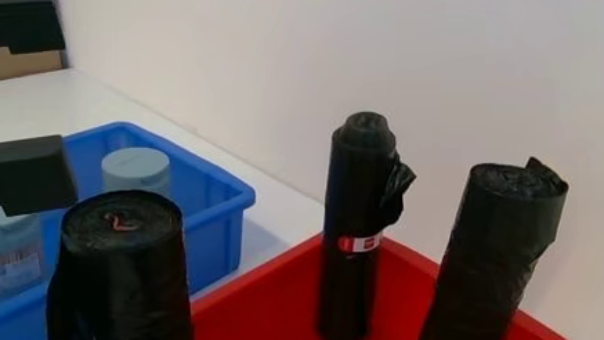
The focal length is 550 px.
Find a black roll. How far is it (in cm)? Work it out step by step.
Pixel: (512, 203)
Edge pixels: (440, 272), (521, 298)
Size in pixels = √((521 - 440)² + (298 - 272)²) = 85 px
Real size ≈ 4.3 cm
Distance from the camera = focal length × real size / size in pixels = 550 × 4.3 / 85 = 27.8 cm
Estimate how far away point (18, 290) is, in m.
0.353
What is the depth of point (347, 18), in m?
0.445
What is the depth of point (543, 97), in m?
0.365
